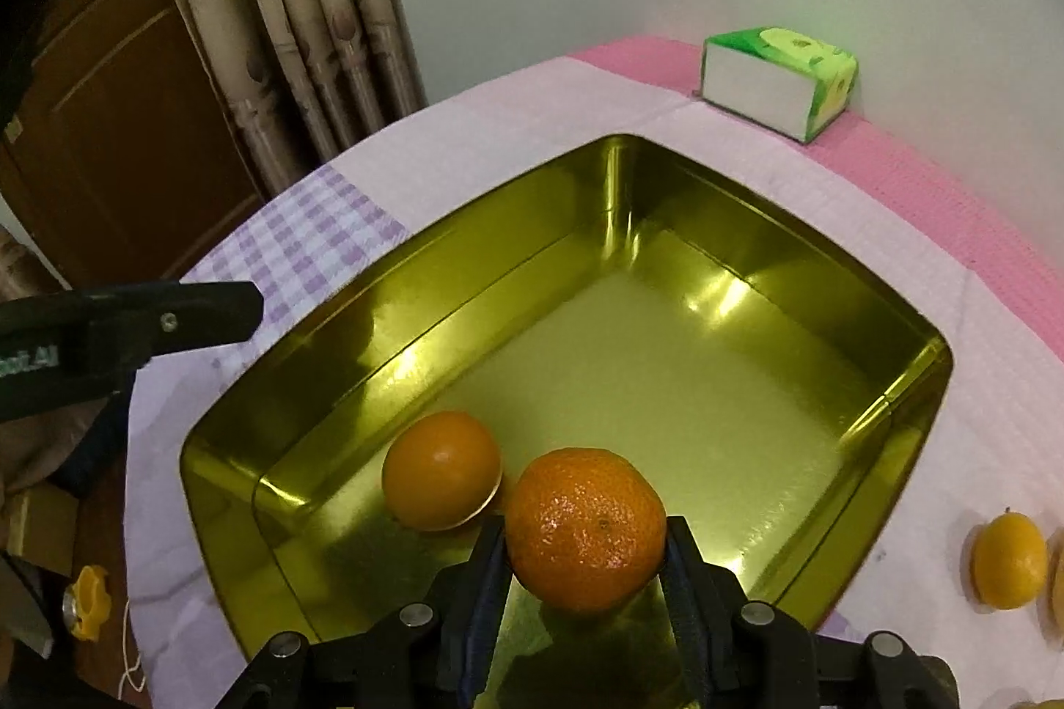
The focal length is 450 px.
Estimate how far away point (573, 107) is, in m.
0.284
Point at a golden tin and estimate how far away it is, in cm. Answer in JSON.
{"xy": [921, 386], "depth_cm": 13.4}
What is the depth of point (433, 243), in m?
0.157
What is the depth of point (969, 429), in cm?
15.8
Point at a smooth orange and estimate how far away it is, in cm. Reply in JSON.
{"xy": [442, 470], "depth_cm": 12.8}
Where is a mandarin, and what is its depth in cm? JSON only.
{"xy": [585, 529], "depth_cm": 9.6}
